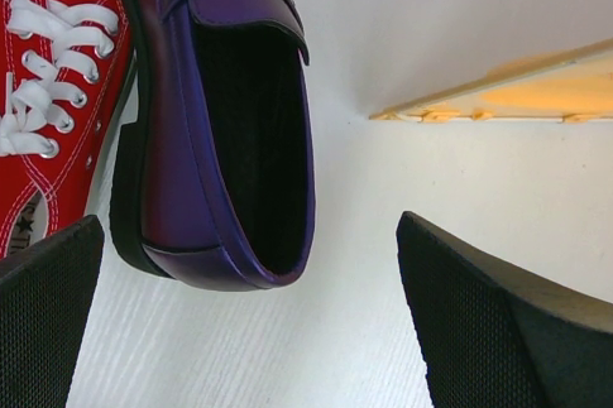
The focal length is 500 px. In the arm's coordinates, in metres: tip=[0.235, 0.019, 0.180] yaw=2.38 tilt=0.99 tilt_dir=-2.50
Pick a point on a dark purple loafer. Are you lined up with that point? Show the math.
Dark purple loafer: pixel (214, 185)
Where the gripper would land if it went straight down: (210, 219)
Gap right in the image ≈ 0.001 m
Gap up in the image ≈ 0.015 m
Image right, in the arm's axes = (cos(yaw), sin(yaw)) = (cos(2.38), sin(2.38)) = (-0.724, 0.690)
Image up, in the arm's axes = (-sin(yaw), cos(yaw)) = (-0.690, -0.724)
Move = gap right × image right + gap up × image up = 0.001 × (-0.724, 0.690) + 0.015 × (-0.690, -0.724) = (-0.011, -0.010) m
Target = tip + move = (0.235, 0.019) + (-0.011, -0.010) = (0.224, 0.009) m
Length of the move = √((-0.011)² + (-0.010)²) = 0.015 m
Lined up (within 0.02 m)? 0.015 < 0.02, so yes
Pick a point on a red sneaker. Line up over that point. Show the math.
Red sneaker: pixel (51, 46)
Where the gripper would land if it went straight down: (210, 219)
Gap right in the image ≈ -0.075 m
Gap up in the image ≈ 0.090 m
Image right, in the arm's axes = (cos(yaw), sin(yaw)) = (cos(2.38), sin(2.38)) = (-0.724, 0.690)
Image up, in the arm's axes = (-sin(yaw), cos(yaw)) = (-0.690, -0.724)
Move = gap right × image right + gap up × image up = -0.075 × (-0.724, 0.690) + 0.090 × (-0.690, -0.724) = (-0.008, -0.117) m
Target = tip + move = (0.235, 0.019) + (-0.008, -0.117) = (0.227, -0.098) m
Length of the move = √((-0.008)² + (-0.117)²) = 0.117 m
Lined up before the move (within 0.02 m)? 0.117 ≥ 0.02, so no
